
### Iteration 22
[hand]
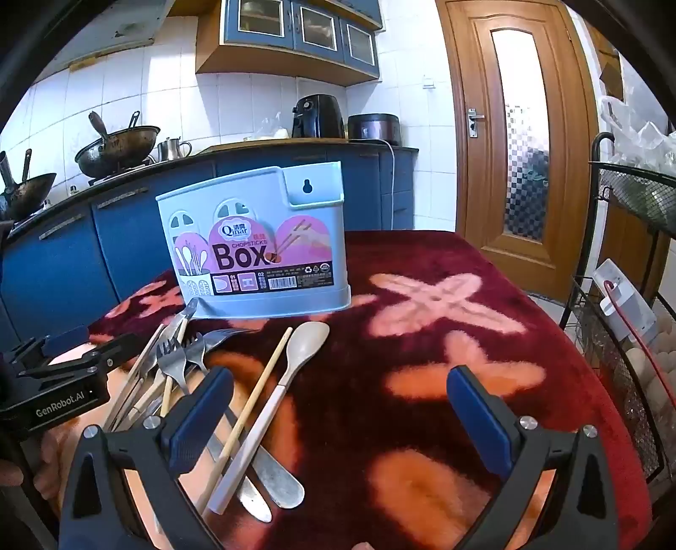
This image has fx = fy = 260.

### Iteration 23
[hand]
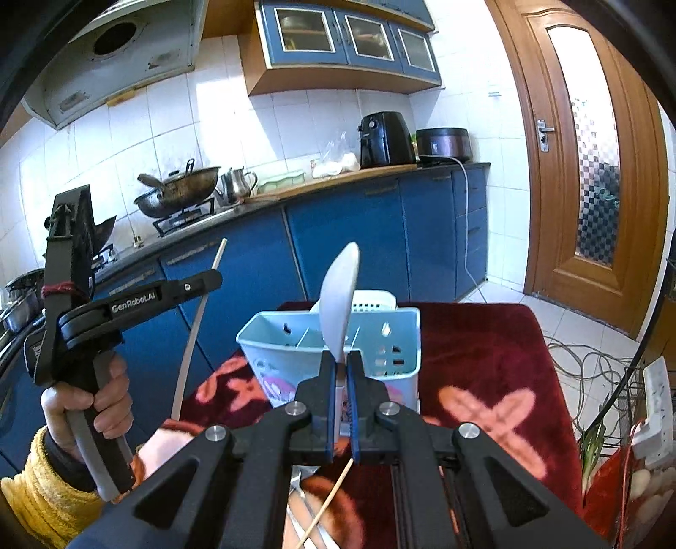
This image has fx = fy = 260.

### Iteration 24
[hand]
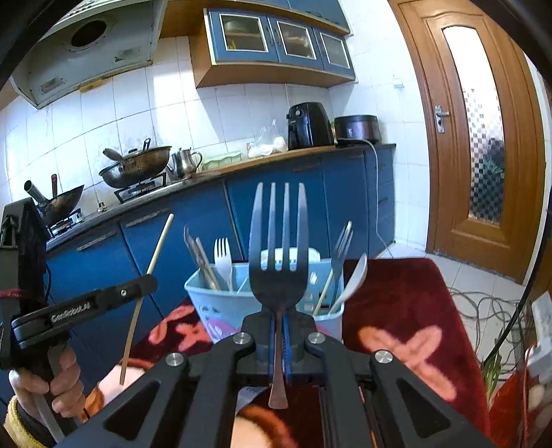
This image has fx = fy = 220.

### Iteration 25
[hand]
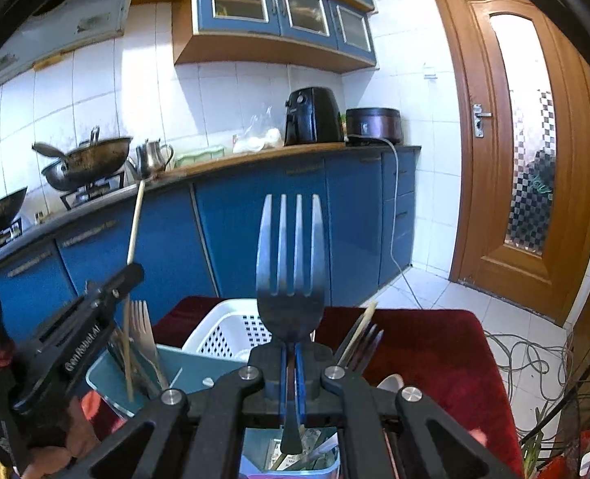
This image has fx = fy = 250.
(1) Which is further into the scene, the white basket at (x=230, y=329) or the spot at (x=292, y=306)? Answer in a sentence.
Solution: Between the white basket at (x=230, y=329) and the spot at (x=292, y=306), the object deeper in the scene is the white basket at (x=230, y=329).
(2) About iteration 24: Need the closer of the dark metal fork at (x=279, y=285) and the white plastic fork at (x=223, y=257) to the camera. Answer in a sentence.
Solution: Measured from the camera, the closer of the dark metal fork at (x=279, y=285) and the white plastic fork at (x=223, y=257) is the dark metal fork.
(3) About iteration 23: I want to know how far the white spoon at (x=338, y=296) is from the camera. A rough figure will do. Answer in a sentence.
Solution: Looking through the camera, the white spoon at (x=338, y=296) is about 98 mm away.
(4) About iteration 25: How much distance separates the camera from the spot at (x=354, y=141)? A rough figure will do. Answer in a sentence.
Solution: The spot at (x=354, y=141) lies at roughly 1251 mm from the camera.
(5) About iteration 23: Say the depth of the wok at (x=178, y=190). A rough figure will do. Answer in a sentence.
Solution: The image puts the wok at (x=178, y=190) at a depth of 629 mm.
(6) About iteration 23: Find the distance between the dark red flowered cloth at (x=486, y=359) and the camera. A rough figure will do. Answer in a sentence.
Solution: Along the camera's viewing axis, the dark red flowered cloth at (x=486, y=359) is 336 mm out.
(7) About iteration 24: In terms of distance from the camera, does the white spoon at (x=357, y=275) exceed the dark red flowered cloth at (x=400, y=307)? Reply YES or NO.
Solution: NO
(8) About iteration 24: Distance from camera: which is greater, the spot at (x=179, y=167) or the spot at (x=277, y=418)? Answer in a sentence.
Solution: Of the pair the spot at (x=179, y=167) and the spot at (x=277, y=418), the one farther out is the spot at (x=179, y=167).
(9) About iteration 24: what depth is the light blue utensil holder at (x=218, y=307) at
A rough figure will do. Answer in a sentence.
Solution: The light blue utensil holder at (x=218, y=307) is at a depth of 238 mm.
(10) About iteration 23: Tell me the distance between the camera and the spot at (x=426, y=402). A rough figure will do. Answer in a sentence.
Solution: The camera is separated from the spot at (x=426, y=402) by 302 mm.
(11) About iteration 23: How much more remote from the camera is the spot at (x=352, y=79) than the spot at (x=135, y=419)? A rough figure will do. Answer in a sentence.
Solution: Along the optical axis, the spot at (x=352, y=79) is offset behind the spot at (x=135, y=419) by 390 mm.
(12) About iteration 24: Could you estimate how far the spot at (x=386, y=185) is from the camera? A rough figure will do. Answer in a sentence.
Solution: The range from the camera to the spot at (x=386, y=185) is 1358 mm.
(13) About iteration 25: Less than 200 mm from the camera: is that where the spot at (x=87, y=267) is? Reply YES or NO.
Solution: NO
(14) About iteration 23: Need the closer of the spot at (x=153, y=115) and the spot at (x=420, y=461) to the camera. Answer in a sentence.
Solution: Weighing the spot at (x=153, y=115) against the spot at (x=420, y=461) for camera distance, the nearer is the spot at (x=420, y=461).
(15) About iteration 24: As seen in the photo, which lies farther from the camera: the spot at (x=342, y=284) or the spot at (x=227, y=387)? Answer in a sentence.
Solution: Out of the spot at (x=342, y=284) and the spot at (x=227, y=387), the one further from the camera is the spot at (x=342, y=284).
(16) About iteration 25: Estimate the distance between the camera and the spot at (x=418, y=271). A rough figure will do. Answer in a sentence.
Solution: By my estimate, the spot at (x=418, y=271) is 1480 mm from the camera.
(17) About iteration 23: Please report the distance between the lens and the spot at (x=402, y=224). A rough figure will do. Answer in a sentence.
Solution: From the lens, the spot at (x=402, y=224) is about 985 mm away.
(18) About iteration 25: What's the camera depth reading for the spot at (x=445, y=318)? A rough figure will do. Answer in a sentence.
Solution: From the lens, the spot at (x=445, y=318) is about 336 mm away.
